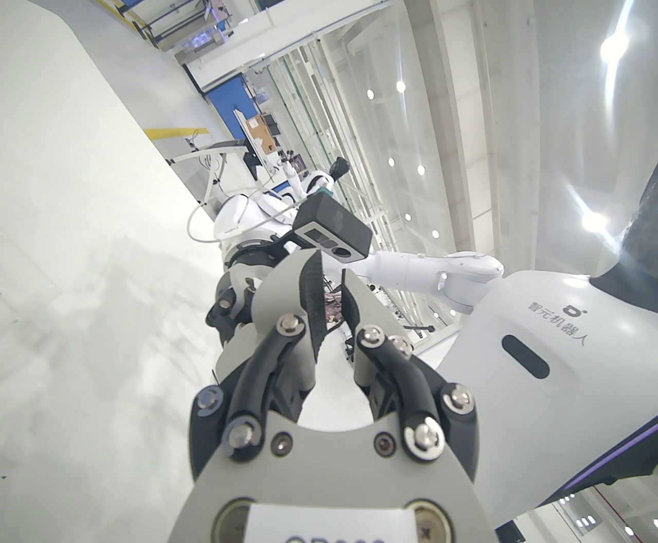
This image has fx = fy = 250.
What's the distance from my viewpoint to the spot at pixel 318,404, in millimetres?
2524 mm.
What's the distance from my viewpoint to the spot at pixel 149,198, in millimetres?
423 mm.
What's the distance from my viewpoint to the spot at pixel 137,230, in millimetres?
354 mm.
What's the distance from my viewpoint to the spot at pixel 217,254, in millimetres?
563 mm.
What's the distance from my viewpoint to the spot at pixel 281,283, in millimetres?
107 mm.
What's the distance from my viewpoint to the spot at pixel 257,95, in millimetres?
4802 mm.
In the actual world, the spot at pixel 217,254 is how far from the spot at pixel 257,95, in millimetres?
5642 mm.
